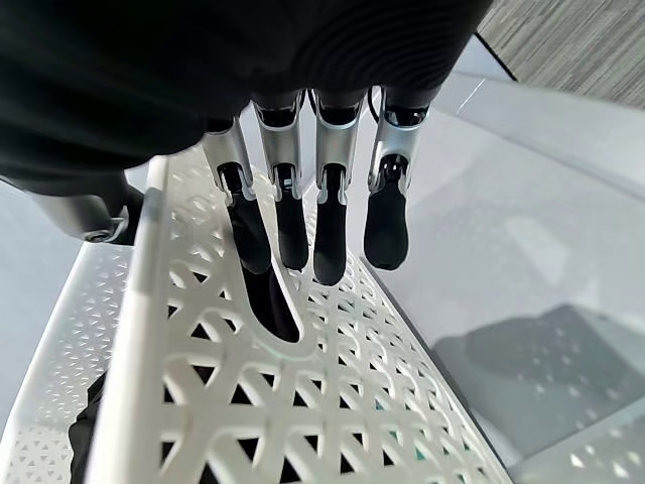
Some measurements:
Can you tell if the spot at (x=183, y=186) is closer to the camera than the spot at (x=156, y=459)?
no

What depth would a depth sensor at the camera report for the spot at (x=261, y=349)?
Judging by eye, the spot at (x=261, y=349) is 0.087 m from the camera.

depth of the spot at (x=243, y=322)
The z-distance from the camera to the spot at (x=243, y=322) is 0.089 m.

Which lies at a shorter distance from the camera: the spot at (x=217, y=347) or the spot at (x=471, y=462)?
Looking at the spot at (x=217, y=347) and the spot at (x=471, y=462), what sits nearer the lens is the spot at (x=217, y=347).

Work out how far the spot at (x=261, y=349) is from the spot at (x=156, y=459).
The segment joining the spot at (x=261, y=349) and the spot at (x=156, y=459) has a length of 0.037 m.

